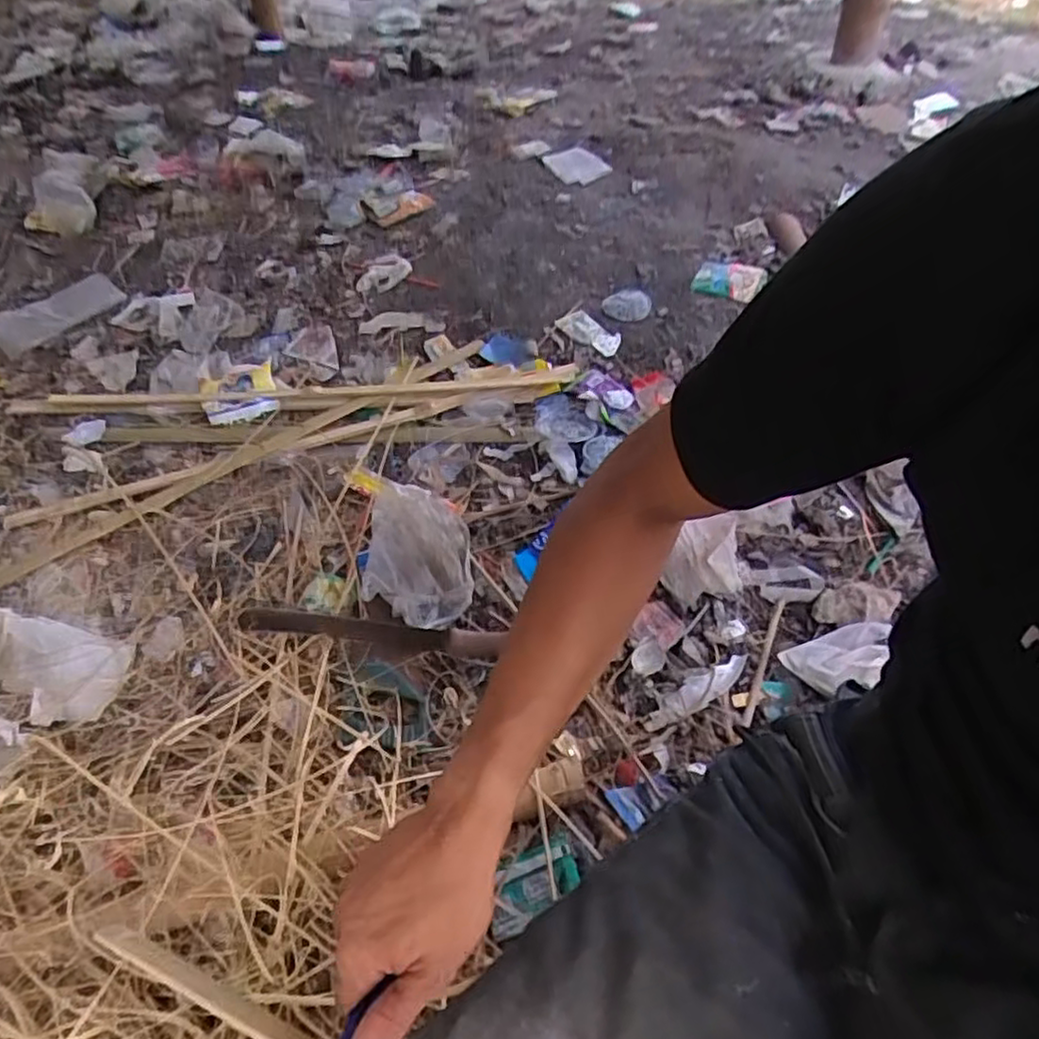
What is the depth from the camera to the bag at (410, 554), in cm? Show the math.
Edge pixels: (416, 486), (417, 628)
Actual size across the line of sight ≈ 19.1 cm
Size in pixels = √((417 - 416)² + (628 - 486)²) = 142 px
Focal length ≈ 710 px
Distance from the camera = focal length · actual size / size in pixels = 710 · 19.1 / 142 = 95.5 cm
